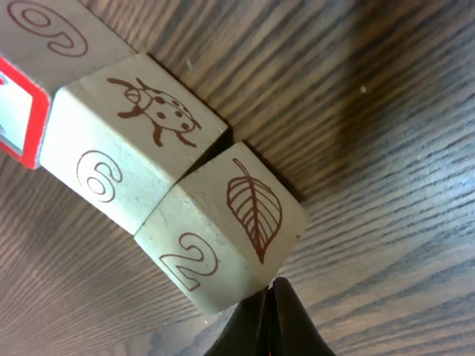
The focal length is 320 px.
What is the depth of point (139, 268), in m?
0.155
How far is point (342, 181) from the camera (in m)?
0.090
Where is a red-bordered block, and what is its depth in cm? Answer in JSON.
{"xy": [1, 102], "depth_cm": 7.3}
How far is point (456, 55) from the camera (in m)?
0.064
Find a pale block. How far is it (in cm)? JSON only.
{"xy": [219, 233], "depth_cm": 7.4}
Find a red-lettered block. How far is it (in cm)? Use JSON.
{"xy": [32, 44], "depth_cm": 7.1}
